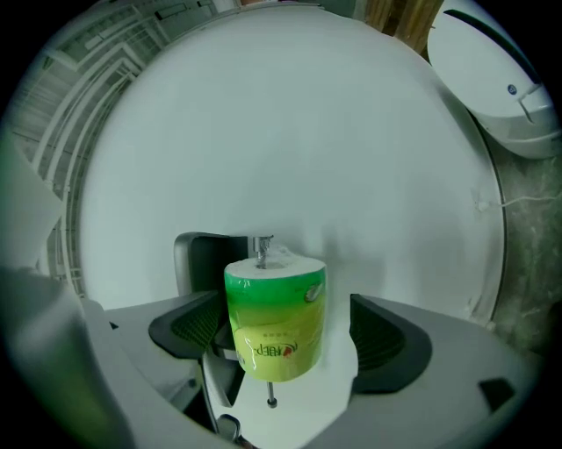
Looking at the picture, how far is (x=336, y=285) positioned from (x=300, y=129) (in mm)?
263

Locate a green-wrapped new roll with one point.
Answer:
[274,315]

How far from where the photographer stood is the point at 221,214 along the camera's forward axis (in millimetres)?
204

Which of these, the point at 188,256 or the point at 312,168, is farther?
the point at 312,168

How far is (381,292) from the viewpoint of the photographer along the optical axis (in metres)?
0.179

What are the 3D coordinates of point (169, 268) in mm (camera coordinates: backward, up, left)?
(-209, -87, 221)

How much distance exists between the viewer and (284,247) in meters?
0.194

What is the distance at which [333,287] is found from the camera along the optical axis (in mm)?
186

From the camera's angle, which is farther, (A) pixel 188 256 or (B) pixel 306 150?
(B) pixel 306 150

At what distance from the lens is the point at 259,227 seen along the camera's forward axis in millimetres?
198

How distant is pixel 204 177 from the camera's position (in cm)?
20.9

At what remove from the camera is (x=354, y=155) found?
7.41 inches

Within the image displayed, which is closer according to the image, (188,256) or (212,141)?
(188,256)

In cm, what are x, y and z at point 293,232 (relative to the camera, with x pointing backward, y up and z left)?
(-19.4, -1.2, -1.8)

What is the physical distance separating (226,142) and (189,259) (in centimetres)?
20.8

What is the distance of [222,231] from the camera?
20.3 centimetres

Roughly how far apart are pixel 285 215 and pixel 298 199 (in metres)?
0.030

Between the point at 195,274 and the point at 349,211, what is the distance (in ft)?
0.697
